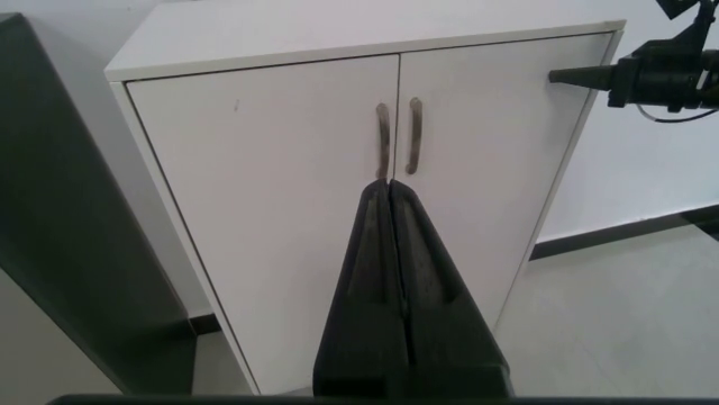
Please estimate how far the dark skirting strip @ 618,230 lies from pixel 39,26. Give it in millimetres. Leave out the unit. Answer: 1490
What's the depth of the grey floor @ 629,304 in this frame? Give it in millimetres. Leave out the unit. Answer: 1035
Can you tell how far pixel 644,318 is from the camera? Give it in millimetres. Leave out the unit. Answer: 1005
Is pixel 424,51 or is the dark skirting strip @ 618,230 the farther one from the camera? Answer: dark skirting strip @ 618,230
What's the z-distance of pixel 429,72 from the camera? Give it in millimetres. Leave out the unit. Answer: 373
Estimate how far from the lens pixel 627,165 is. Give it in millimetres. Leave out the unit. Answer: 977
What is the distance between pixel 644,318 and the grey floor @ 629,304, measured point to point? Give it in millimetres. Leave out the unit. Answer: 48
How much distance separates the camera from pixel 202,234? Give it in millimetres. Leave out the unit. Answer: 428
